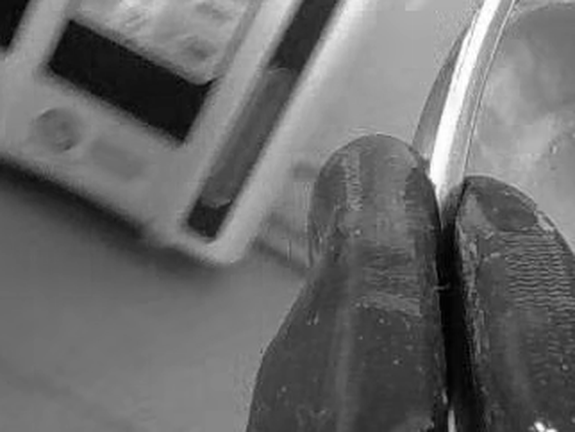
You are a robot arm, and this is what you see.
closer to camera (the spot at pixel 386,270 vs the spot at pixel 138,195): The spot at pixel 386,270.
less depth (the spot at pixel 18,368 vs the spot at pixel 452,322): The spot at pixel 452,322.
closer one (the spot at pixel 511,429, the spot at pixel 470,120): The spot at pixel 511,429.
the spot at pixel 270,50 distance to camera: 319 mm.
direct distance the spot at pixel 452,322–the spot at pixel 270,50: 261 mm.
